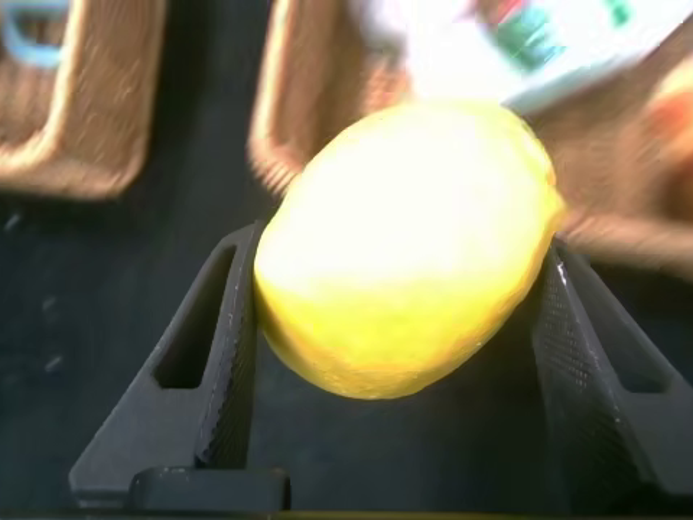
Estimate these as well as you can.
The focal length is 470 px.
I'd like to know the distance between the spot at (468, 273) and the yellow lemon at (402, 247). Answer: 1.5cm
4cm: is the yellow lemon at (402, 247) farther than that from the camera? Return a boolean. Answer: true
Estimate how far from the lens the spot at (468, 273) is. Answer: 9.7cm
